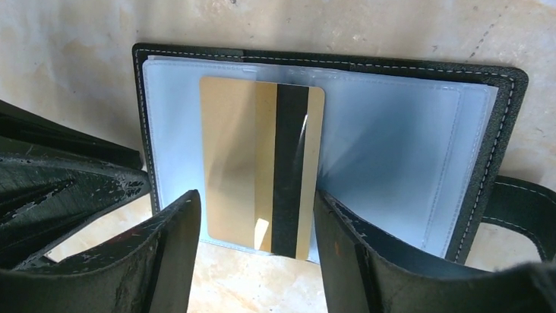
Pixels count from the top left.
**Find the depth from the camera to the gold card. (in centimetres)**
14.2 cm.

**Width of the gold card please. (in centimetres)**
5.6 cm.

